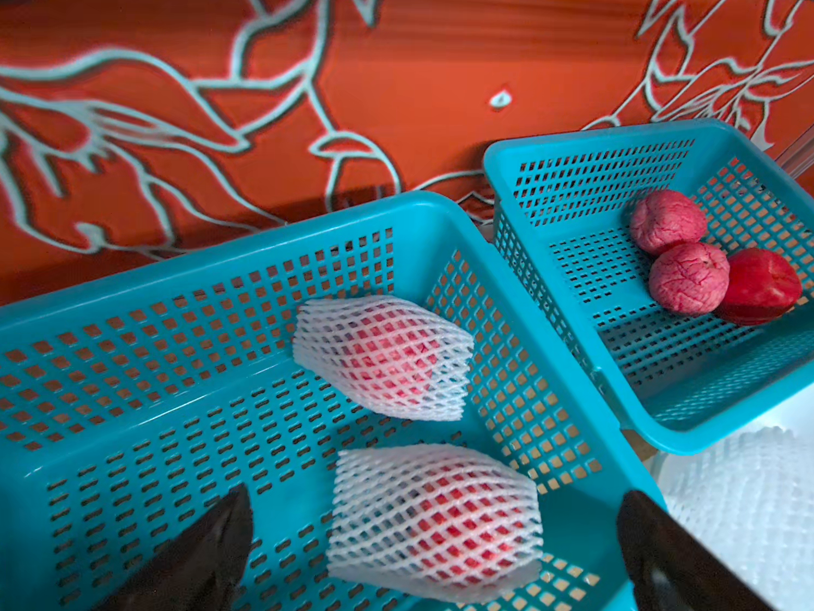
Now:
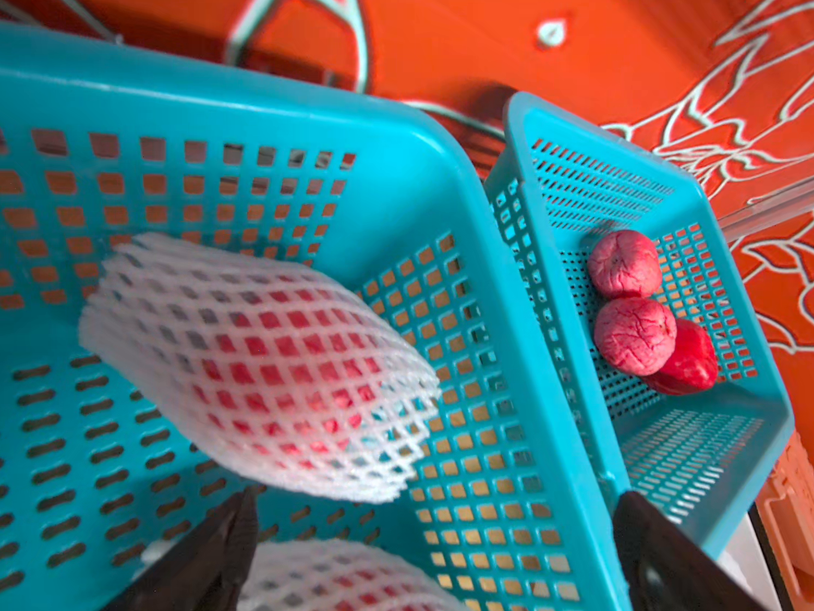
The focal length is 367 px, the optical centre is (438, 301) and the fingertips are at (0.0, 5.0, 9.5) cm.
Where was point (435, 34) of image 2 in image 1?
[426, 139]
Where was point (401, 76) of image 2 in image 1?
[418, 169]
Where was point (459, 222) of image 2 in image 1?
[459, 242]
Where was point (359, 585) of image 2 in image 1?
[440, 462]
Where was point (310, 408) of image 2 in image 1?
[405, 371]
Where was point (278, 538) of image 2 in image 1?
[400, 445]
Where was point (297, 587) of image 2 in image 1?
[406, 467]
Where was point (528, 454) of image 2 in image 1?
[534, 367]
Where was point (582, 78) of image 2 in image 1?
[542, 109]
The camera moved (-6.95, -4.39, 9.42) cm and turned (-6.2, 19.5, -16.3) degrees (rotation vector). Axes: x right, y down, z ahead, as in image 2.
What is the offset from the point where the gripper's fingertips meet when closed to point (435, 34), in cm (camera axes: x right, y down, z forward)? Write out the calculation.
In image 1: (426, 139)
Lens distortion: small
With the camera's turn undone = (426, 139) rotated by (6.2, -19.5, 16.3) degrees = (351, 64)
Disparity in x = 351 - 435 = -84 px
Pixels from centre = 351 - 438 = -87 px
Depth = (focal length * move right - pixels from centre * move ahead) / disparity = (367 * (-6.95) - (-87) * 9.42) / (-84) = (-2550.65 - (-819.54)) / (-84) = -1731.11 / (-84) = 20.6 cm
Right of the camera ~ -0.2 cm
Down from the camera ~ -14.1 cm
From the fingertips = (right, down, depth) - fingertips = (-0.2, -14.1, 20.6) - (0.0, 5.0, 9.5) = (-0.2, -19.1, 11.1) cm
Would closing now pinch that exact spot? no
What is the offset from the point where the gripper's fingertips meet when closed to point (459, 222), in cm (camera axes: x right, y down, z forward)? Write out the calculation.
In image 1: (459, 242)
Lens distortion: small
With the camera's turn undone = (459, 242) rotated by (6.2, -19.5, 16.3) degrees = (355, 188)
Disparity in x = 355 - 459 = -104 px
Pixels from centre = 355 - 438 = -83 px
Depth = (focal length * move right - pixels from centre * move ahead) / disparity = (367 * (-6.95) - (-83) * 9.42) / (-104) = (-2550.65 - (-781.86)) / (-104) = -1768.79 / (-104) = 17.0 cm
Right of the camera ~ 1.0 cm
Down from the camera ~ -3.4 cm
From the fingertips = (right, down, depth) - fingertips = (1.0, -3.4, 17.0) - (0.0, 5.0, 9.5) = (1.0, -8.4, 7.5) cm
Would closing now pinch that exact spot? no
